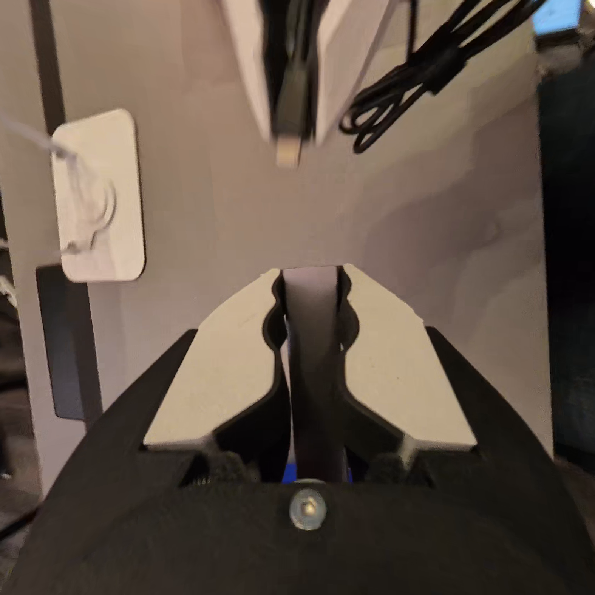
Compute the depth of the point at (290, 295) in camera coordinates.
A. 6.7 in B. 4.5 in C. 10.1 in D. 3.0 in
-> B.
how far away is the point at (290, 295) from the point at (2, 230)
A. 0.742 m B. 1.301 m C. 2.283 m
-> C.
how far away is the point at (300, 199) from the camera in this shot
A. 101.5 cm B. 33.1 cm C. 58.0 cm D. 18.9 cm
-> B.
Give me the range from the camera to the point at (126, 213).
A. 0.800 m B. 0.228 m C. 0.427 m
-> C.
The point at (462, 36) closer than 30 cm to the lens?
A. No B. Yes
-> B.
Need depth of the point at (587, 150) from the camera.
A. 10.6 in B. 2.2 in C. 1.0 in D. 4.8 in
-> A.
